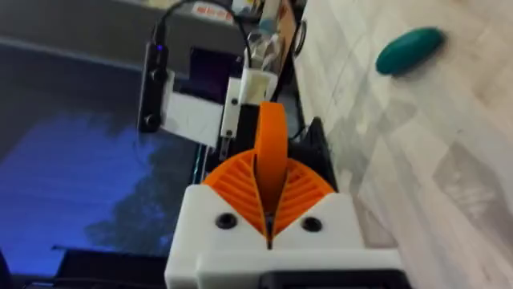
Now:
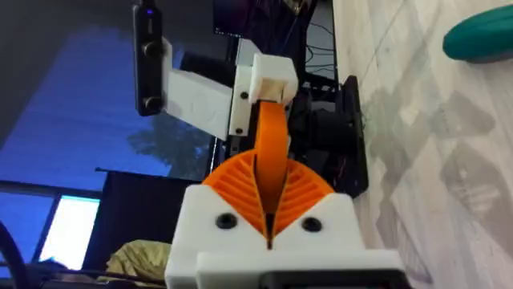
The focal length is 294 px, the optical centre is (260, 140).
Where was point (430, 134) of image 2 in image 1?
[378, 135]
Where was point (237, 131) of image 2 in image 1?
[227, 133]
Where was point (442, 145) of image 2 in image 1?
[388, 138]
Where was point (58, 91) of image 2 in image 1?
[19, 168]
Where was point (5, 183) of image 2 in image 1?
out of view
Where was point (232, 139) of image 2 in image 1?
[221, 144]
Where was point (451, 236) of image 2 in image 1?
[404, 199]
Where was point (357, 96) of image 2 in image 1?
[322, 131]
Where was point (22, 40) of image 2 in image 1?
out of view
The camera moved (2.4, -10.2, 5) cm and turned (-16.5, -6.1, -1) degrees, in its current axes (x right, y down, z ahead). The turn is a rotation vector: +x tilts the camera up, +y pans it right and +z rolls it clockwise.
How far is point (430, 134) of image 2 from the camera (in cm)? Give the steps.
Same point in image 1: (378, 135)
Lens distortion: small
With the camera's turn undone = (378, 135) rotated by (16.5, 6.1, 1) degrees = (424, 47)
Shift in y = 47 - 134 = -87 px
Pixels from centre = 47 - 140 = -93 px
Depth = (focal length · move down - pixels from centre · move ahead) / shift = (294 · (-10.2) - (-93) · 5) / (-87) = (-2998.8 - (-465)) / (-87) = -2533.8 / (-87) = 29.1 cm
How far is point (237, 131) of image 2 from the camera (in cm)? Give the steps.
Same point in image 1: (227, 133)
Lens distortion: small
With the camera's turn undone = (227, 133) rotated by (16.5, 6.1, 1) degrees = (259, 45)
Shift in y = 45 - 131 = -86 px
Pixels from centre = 45 - 140 = -95 px
Depth = (focal length · move down - pixels from centre · move ahead) / shift = (294 · (-10.2) - (-95) · 5) / (-86) = (-2998.8 - (-475)) / (-86) = -2523.8 / (-86) = 29.3 cm
